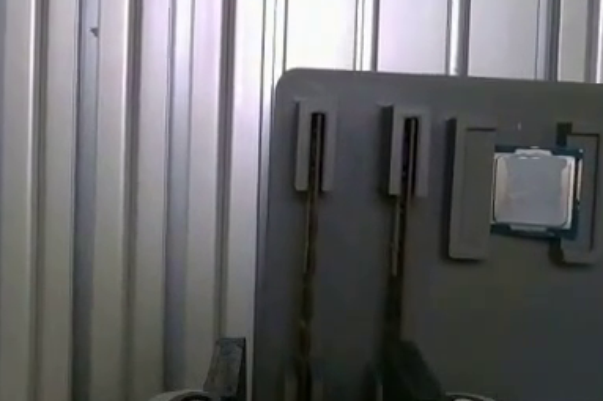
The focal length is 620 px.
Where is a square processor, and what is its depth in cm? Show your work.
Position in the image: (534, 194)
Opposite edges: (534, 235), (538, 148)
Span in the image = √((538 − 534)² + (235 − 148)²) = 87 px
Physical span ≈ 3.5 cm
Distance = focal length × physical span ÷ span in the image = 620 × 3.5 ÷ 87 = 24.9 cm
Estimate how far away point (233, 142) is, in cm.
26.5
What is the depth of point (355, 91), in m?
0.258
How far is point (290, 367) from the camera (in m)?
0.259
